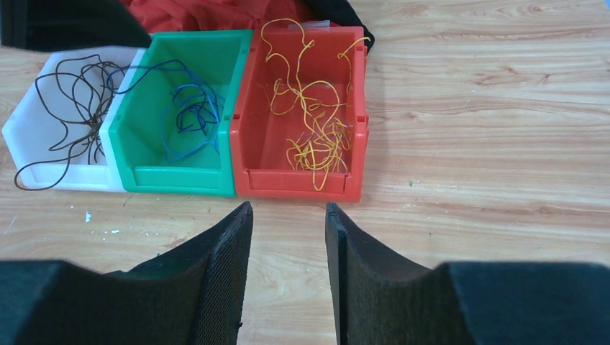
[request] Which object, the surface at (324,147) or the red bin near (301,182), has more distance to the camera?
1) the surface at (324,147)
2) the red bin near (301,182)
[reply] 1
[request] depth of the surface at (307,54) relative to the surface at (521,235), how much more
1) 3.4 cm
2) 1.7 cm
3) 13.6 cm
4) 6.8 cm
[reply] 4
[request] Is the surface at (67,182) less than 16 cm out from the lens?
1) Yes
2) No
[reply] 2
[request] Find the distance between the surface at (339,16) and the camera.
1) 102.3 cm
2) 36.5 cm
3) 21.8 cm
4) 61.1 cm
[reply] 2
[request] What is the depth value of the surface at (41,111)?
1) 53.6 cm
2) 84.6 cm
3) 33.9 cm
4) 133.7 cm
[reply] 3
